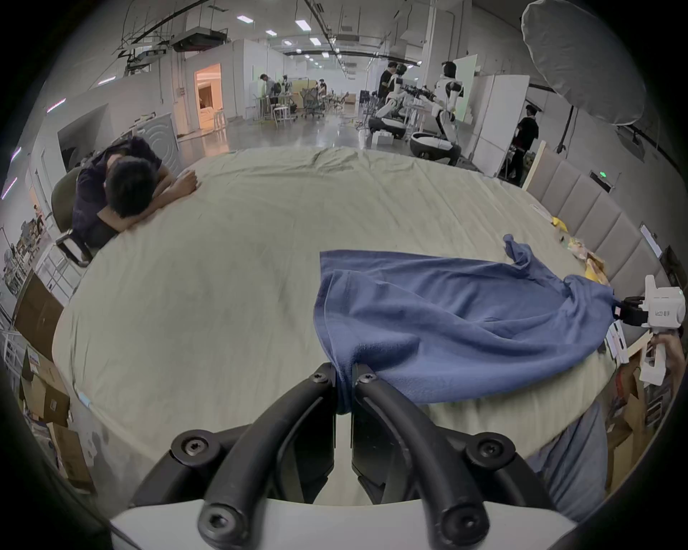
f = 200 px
distance camera to the point at (210, 122):
163.2 inches
distance camera to the point at (367, 145):
108.9 inches
distance camera to the point at (327, 369):
3.9 inches
distance camera to the point at (367, 450):
2.8 inches
distance camera to the point at (172, 195):
19.4 inches
distance camera to the point at (173, 185):
19.7 inches
